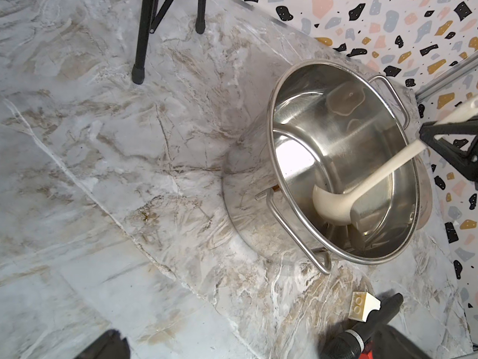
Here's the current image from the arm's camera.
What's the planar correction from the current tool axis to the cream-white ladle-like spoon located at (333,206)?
Move the gripper 14.1 centimeters right and 11.7 centimeters down.
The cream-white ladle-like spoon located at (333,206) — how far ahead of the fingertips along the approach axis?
It's 31.3 centimeters.
